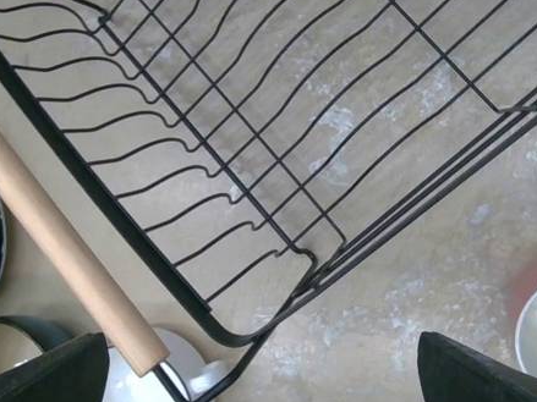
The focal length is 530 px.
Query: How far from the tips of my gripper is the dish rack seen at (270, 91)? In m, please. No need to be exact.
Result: Estimated at 0.29 m.
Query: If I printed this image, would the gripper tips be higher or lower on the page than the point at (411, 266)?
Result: In the image, the gripper tips appear lower than the point at (411, 266).
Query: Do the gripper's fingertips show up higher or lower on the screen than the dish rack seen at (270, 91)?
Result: The gripper's fingertips are lower in the picture.
